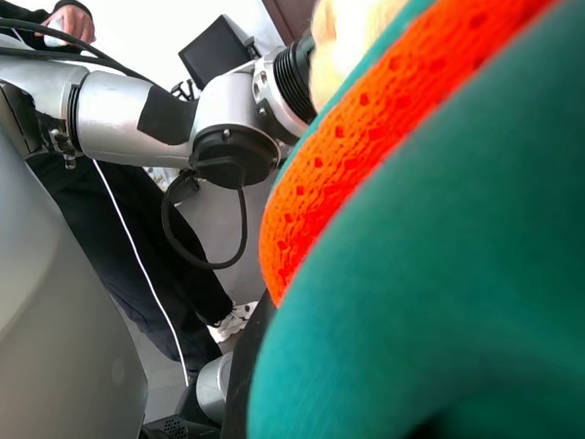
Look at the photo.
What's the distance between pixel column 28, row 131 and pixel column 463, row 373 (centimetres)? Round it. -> My estimate is 32 cm.
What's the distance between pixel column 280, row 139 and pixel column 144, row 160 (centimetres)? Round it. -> My estimate is 11 cm.
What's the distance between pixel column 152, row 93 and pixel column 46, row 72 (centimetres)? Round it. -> My estimate is 8 cm.
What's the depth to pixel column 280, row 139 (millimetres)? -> Pixel column 280, row 139 sits about 278 mm away.
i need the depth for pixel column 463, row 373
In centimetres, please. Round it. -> That's 5 cm.
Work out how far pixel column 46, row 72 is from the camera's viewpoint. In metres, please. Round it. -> 0.27 m.
